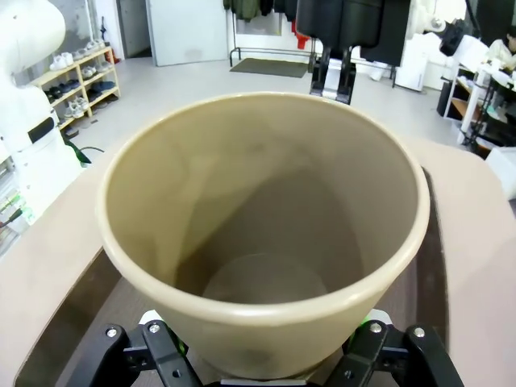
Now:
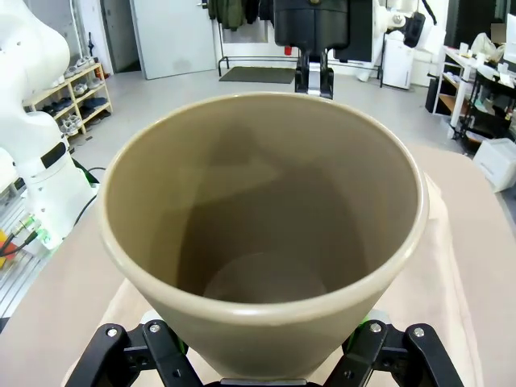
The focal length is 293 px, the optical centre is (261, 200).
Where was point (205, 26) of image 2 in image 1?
[218, 15]
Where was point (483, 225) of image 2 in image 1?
[496, 231]
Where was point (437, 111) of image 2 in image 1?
[448, 115]
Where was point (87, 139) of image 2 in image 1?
[92, 122]
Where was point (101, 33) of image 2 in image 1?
[114, 18]
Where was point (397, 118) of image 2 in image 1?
[408, 120]
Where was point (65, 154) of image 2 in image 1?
[53, 129]
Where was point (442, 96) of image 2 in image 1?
[454, 100]
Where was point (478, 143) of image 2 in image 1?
[488, 150]
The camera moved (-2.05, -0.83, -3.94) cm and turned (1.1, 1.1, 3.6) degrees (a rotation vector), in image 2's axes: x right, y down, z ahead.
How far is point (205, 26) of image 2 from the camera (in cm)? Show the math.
Match in image 1: (218, 15)
Lens distortion: too large to triangulate
Depth by eye ≈ 327.0 cm
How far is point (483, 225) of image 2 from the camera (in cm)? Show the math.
Match in image 1: (496, 231)
Lens distortion: too large to triangulate
Depth by eye ≈ 30.0 cm
